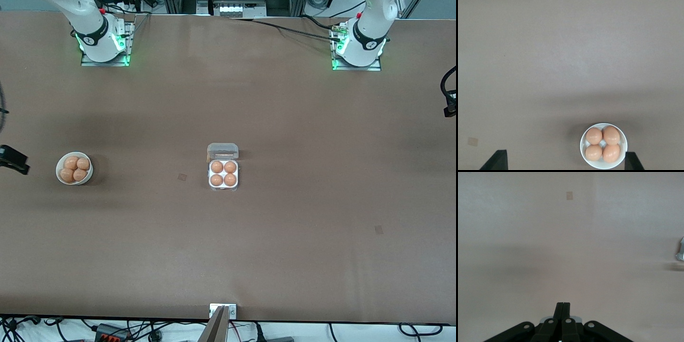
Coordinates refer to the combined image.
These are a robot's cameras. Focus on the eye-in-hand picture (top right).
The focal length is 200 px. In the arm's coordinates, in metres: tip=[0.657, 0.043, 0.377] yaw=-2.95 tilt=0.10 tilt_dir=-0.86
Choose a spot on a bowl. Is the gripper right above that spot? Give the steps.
Bowl: at (603, 165)
Spot straight below the gripper: (582, 100)
Error right in the picture ≈ 0.053 m
Error up in the picture ≈ -0.161 m
Picture right, in the arm's axes = (cos(yaw), sin(yaw)) = (cos(-2.95), sin(-2.95)) = (-0.982, -0.190)
Picture up, in the arm's axes = (-sin(yaw), cos(yaw)) = (0.190, -0.982)
Move = error right × picture right + error up × picture up = 0.053 × (-0.982, -0.190) + (-0.161) × (0.190, -0.982) = (-0.083, 0.148) m
Goal = tip + move = (0.657, 0.043) + (-0.083, 0.148) = (0.574, 0.191) m
Distance to move = √((-0.083)² + 0.148²) = 0.170 m
Lined up (within 0.02 m)? 0.170 ≥ 0.02, so no
